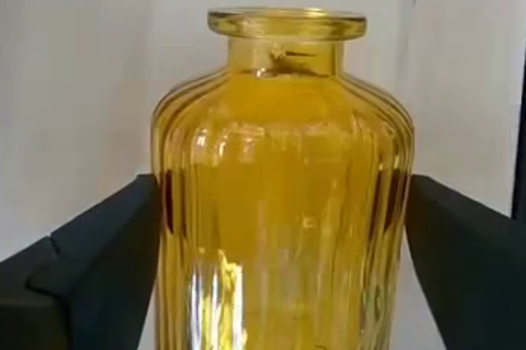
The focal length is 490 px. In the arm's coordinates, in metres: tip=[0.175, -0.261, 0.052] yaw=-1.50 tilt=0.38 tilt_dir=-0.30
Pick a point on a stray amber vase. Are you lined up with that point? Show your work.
Stray amber vase: pixel (284, 139)
Going straight down, the gripper lands at: (291, 199)
Gap right in the picture ≈ -0.006 m
Gap up in the picture ≈ 0.014 m
Picture right, in the arm's axes = (cos(yaw), sin(yaw)) = (cos(-1.50), sin(-1.50)) = (0.071, -0.997)
Picture up, in the arm's axes = (-sin(yaw), cos(yaw)) = (0.997, 0.071)
Move = gap right × picture right + gap up × picture up = -0.006 × (0.071, -0.997) + 0.014 × (0.997, 0.071) = (0.014, 0.007) m
Goal = tip + move = (0.175, -0.261) + (0.014, 0.007) = (0.189, -0.254) m
Distance to move = √(0.014² + 0.007²) = 0.016 m
Lined up (within 0.02 m)? 0.016 < 0.02, so yes
